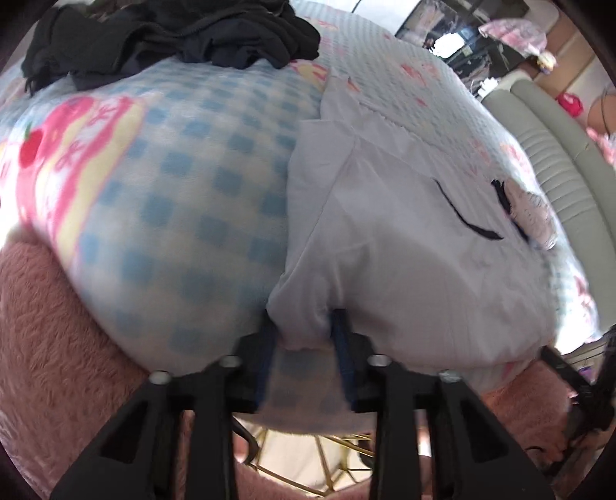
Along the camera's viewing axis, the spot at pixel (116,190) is 9.1 cm out.
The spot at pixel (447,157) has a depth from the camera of 30.5 cm.
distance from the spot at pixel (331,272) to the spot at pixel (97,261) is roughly 11.5 cm
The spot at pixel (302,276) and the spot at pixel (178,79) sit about 20.5 cm from each other.
